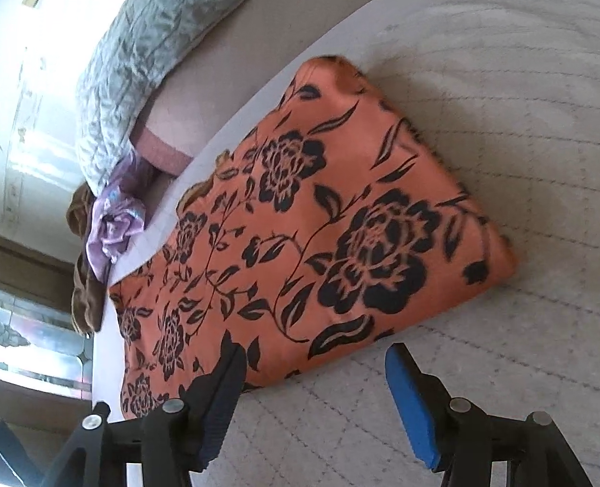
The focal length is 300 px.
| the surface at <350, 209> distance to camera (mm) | 174 |
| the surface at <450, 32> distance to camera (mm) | 194 |
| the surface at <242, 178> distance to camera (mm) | 284 |
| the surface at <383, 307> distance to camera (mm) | 129 |
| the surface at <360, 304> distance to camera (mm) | 135 |
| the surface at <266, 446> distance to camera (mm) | 172 |
